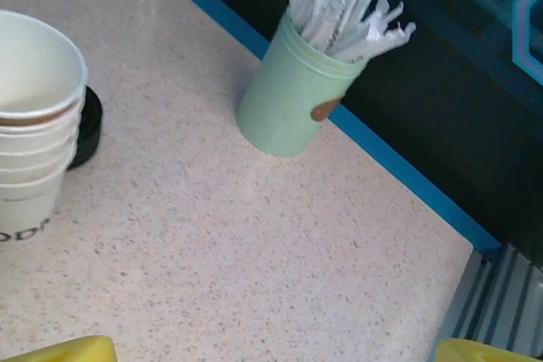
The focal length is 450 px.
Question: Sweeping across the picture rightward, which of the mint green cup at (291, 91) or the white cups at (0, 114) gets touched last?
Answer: the mint green cup

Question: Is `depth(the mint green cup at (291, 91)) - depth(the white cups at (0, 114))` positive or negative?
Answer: positive

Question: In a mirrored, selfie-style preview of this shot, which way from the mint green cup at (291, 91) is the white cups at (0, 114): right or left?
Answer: right

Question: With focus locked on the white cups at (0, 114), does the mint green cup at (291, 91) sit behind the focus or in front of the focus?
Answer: behind the focus

